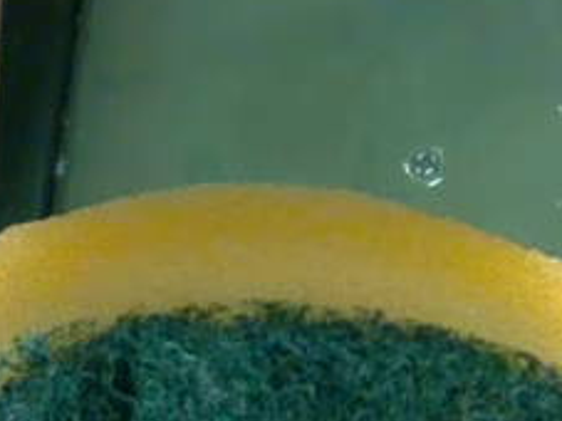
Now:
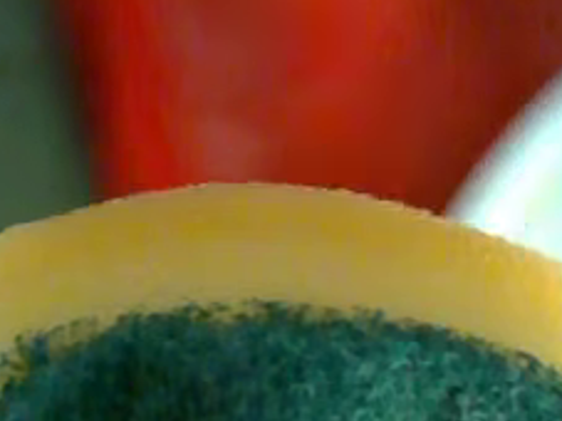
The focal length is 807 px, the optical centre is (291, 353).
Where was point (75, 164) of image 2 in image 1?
out of view
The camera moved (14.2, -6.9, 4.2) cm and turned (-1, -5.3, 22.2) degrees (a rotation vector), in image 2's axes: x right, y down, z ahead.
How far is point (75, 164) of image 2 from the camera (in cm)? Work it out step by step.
In image 1: out of view, so can't triangulate
Estimated depth ≈ 14.7 cm
